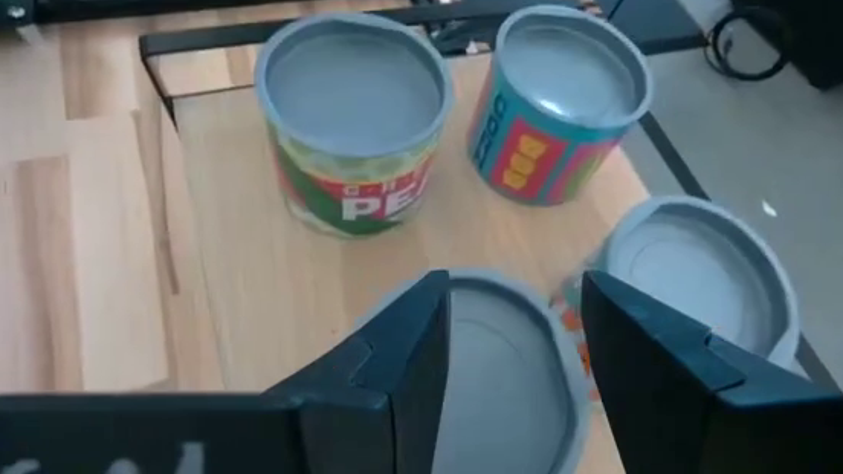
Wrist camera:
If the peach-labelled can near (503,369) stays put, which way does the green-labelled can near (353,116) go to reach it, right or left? Right.
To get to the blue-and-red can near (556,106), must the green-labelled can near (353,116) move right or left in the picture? Right.
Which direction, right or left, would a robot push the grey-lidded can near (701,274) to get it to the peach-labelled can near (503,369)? Left.
